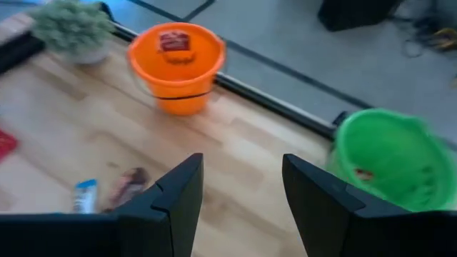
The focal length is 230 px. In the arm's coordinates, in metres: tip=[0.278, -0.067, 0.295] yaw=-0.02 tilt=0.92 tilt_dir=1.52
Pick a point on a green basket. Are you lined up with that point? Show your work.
Green basket: pixel (388, 147)
Going straight down, the gripper lands at: (226, 240)
Offset right in the picture ~ 0.280 m
Offset up in the picture ~ 0.141 m
Picture right, in the arm's axes = (cos(yaw), sin(yaw)) = (cos(-0.02), sin(-0.02)) = (1.000, -0.020)
Picture up, in the arm's axes = (-sin(yaw), cos(yaw)) = (0.020, 1.000)
Move = offset right * picture right + offset up * picture up = 0.280 * (1.000, -0.020) + 0.141 * (0.020, 1.000) = (0.283, 0.135) m
New position = tip + move = (0.278, -0.067) + (0.283, 0.135) = (0.561, 0.068) m
Length of the move = sqrt(0.283**2 + 0.135**2) = 0.314 m
Lined up (within 0.02 m)? 0.314 >= 0.02, so no
